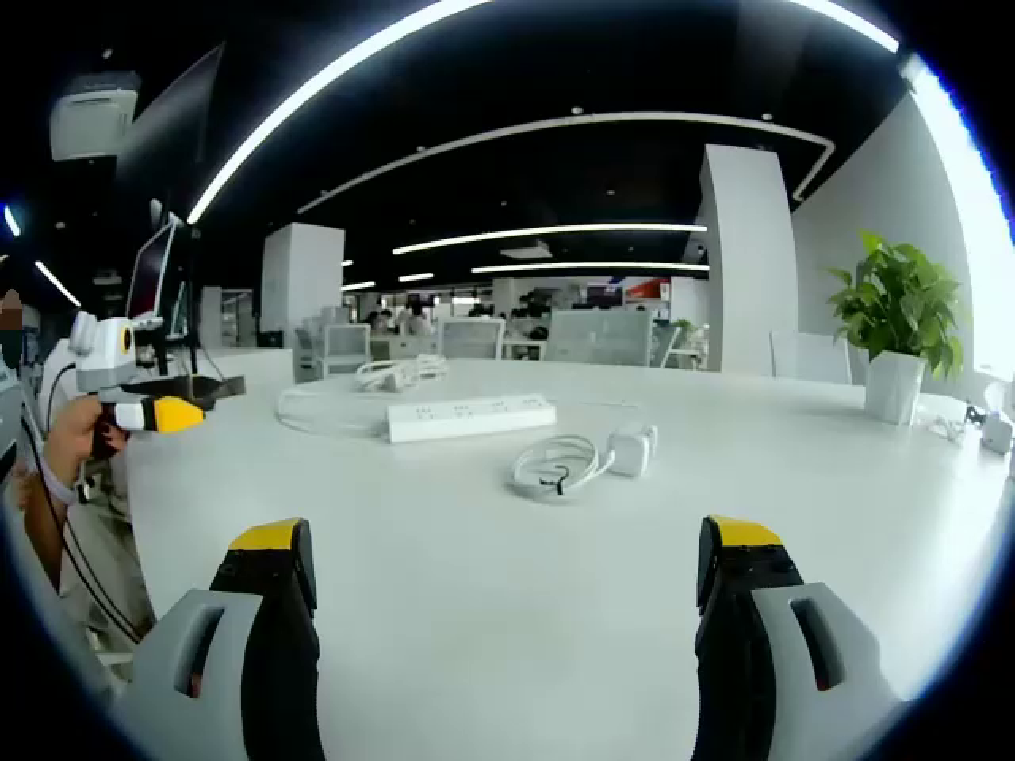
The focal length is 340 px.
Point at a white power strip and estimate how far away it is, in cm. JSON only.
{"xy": [471, 417], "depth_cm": 37.0}
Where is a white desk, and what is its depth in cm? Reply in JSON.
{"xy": [524, 603], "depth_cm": 12.9}
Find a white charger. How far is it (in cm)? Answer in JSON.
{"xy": [630, 451], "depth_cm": 25.8}
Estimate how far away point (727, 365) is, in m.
2.173
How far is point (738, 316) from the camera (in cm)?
207.4
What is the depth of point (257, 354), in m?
1.684
